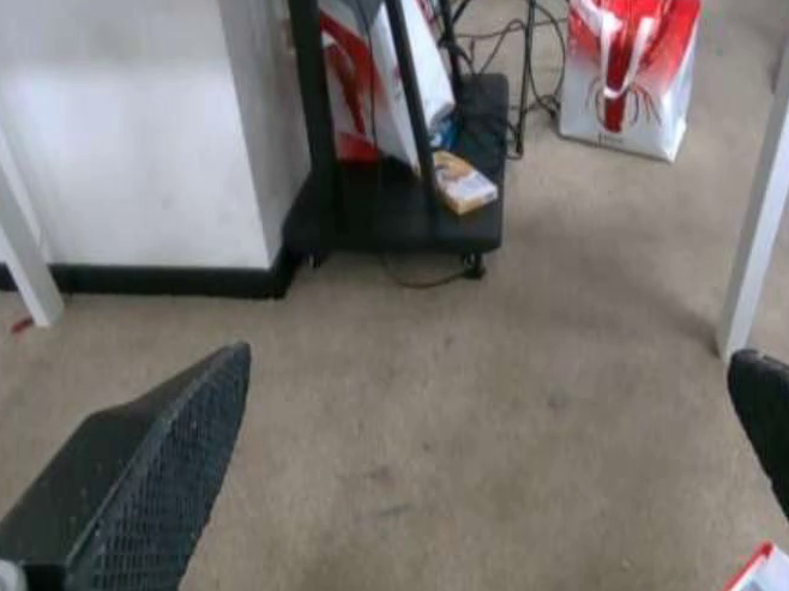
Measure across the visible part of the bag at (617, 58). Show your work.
True size ≈ 27.7 cm
Opposite edges: (567, 52), (691, 68)
Size in the image = √((691 - 567)² + (68 - 52)²) = 125 px
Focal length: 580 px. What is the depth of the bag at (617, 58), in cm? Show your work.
Depth = focal length × true size / size in the image = 580 × 27.7 / 125 = 128.5 cm
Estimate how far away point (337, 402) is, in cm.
89.9
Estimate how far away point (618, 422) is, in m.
0.852
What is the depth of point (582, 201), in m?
1.268
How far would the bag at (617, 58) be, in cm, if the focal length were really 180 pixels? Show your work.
Depth = focal length × true size / size in the image = 180 × 27.7 / 125 = 39.9 cm
